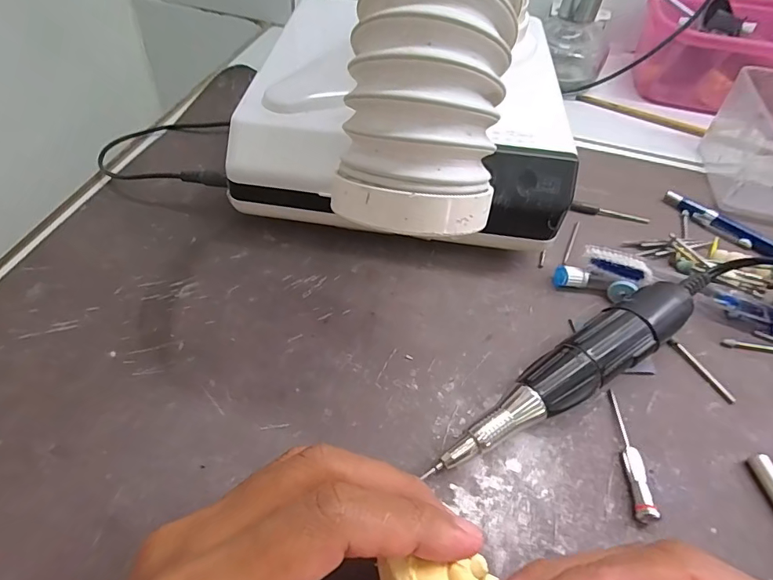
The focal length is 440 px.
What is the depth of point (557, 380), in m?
0.201
